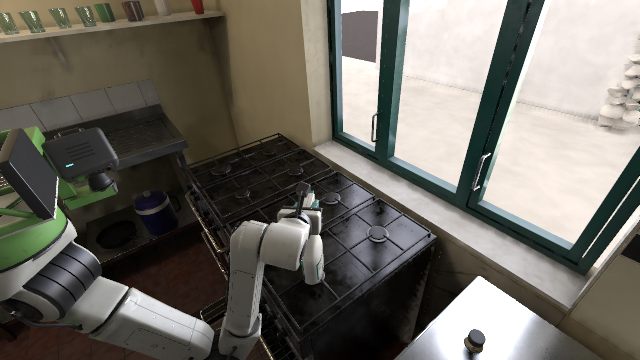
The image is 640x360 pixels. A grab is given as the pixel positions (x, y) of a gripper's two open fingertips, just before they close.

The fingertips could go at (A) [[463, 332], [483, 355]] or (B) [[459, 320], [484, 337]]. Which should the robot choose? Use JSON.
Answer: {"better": "A", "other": "slips"}

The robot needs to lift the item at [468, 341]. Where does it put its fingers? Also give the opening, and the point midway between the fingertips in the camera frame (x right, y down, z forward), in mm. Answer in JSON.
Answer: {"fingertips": [[461, 334], [487, 352]], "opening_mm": 60, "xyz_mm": [359, 381, 663]}

